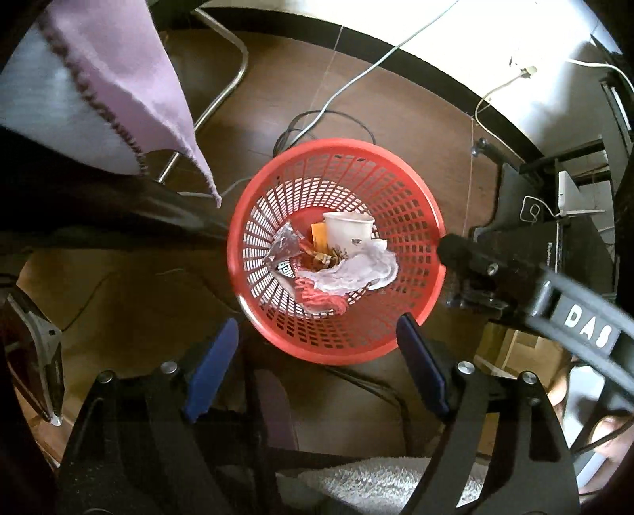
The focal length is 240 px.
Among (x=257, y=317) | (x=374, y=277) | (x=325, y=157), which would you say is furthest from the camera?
(x=374, y=277)

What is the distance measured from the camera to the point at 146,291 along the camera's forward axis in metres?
0.564

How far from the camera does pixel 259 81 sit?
0.604m

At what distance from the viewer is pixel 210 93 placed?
0.582 m

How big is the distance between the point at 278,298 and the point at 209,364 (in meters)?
0.199

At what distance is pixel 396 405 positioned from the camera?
696 millimetres

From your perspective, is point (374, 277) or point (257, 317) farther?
point (374, 277)

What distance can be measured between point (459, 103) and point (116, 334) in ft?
4.767

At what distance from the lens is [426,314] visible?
0.730 ft

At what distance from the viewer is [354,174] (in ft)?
0.844

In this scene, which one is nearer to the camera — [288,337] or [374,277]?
[288,337]

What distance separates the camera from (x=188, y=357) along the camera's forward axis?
0.081 metres

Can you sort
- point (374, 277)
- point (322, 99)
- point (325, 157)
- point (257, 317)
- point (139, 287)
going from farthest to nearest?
point (322, 99) > point (139, 287) > point (374, 277) > point (325, 157) > point (257, 317)

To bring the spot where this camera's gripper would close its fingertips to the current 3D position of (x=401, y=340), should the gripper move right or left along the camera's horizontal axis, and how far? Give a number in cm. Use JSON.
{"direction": "right", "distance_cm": 4.2}

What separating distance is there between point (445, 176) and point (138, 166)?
0.834m

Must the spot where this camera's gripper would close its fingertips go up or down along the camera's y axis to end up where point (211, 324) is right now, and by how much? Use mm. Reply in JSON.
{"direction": "down", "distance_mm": 154}

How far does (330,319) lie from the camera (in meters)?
0.295

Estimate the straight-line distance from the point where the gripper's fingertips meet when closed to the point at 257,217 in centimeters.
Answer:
13.6

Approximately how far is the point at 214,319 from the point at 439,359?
0.626 m

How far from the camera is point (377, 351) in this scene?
21.2 cm

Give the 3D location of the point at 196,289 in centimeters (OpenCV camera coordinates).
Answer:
(-32.2, 9.4, 59.1)

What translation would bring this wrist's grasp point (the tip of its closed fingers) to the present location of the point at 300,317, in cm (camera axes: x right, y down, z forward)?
(-1.9, 3.9, 14.8)

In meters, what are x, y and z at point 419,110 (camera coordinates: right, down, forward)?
(0.355, -0.500, 0.692)

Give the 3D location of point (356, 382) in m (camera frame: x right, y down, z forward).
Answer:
(0.122, 0.395, 0.675)

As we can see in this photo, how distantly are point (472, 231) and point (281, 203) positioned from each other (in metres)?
0.719

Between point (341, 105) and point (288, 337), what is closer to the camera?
point (288, 337)

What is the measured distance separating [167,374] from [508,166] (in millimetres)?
1093
